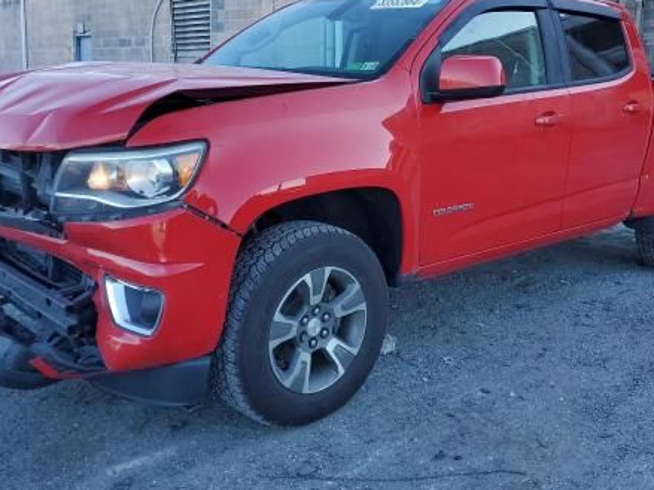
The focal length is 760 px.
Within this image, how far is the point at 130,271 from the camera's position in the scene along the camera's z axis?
8.40 feet

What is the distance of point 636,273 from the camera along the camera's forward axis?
5.38 metres

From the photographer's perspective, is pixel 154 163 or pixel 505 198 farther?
pixel 505 198

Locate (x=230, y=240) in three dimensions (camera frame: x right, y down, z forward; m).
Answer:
(-0.34, -0.02, 2.71)

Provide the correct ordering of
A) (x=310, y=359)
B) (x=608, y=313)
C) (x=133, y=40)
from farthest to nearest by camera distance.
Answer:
1. (x=133, y=40)
2. (x=608, y=313)
3. (x=310, y=359)

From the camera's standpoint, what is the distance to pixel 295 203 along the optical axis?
124 inches

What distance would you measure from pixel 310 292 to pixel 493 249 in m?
1.28

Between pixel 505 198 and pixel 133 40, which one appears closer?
pixel 505 198

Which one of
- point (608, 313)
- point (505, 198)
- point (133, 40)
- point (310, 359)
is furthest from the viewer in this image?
point (133, 40)

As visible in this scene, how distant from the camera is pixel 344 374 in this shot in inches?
126

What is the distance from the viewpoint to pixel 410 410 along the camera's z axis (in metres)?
3.31

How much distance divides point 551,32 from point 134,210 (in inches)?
107

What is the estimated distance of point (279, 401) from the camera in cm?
298

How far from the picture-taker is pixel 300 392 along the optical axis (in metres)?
3.06

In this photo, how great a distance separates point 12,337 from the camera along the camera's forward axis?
277cm

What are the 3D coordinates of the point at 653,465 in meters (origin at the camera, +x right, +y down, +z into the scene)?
(1.23, 0.83, 2.85)

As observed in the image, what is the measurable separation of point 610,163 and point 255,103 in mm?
2550

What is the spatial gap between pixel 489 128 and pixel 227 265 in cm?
159

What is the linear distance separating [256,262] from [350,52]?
1.32 meters

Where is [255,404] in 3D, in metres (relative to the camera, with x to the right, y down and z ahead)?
(-0.27, 0.60, 2.92)

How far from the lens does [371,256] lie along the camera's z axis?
3.20 m

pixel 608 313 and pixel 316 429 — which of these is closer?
pixel 316 429

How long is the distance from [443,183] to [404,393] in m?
0.97
